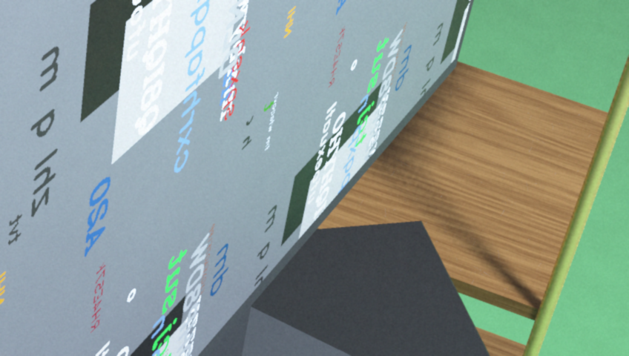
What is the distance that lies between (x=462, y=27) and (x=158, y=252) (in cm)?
35.3

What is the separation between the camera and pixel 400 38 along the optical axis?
78.0 centimetres

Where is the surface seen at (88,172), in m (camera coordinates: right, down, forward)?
(-0.073, -0.002, 0.502)

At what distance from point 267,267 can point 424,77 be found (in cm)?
18.0

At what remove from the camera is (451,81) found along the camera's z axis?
1.480 metres

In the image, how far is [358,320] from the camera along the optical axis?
915 mm

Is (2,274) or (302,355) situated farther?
(302,355)

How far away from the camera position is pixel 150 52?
1.663 ft

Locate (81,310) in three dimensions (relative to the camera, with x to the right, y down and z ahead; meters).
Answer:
(-0.081, 0.046, 0.546)

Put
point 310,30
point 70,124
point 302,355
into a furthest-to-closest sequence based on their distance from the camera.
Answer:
point 302,355
point 310,30
point 70,124

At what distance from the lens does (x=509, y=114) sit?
1.454 metres

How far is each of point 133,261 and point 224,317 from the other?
0.140 m

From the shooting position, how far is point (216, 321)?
69.8cm

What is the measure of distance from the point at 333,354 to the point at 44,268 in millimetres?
393

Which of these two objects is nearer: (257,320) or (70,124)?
(70,124)

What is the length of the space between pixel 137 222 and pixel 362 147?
25.9cm

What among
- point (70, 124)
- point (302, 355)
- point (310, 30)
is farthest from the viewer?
point (302, 355)

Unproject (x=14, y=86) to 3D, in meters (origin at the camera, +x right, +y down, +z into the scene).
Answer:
(-0.083, -0.025, 0.432)

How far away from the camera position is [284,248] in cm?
74.8

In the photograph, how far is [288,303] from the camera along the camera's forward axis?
0.916m

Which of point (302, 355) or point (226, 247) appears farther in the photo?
point (302, 355)

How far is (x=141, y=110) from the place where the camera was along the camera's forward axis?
0.520m

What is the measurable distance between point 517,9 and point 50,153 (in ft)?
7.988
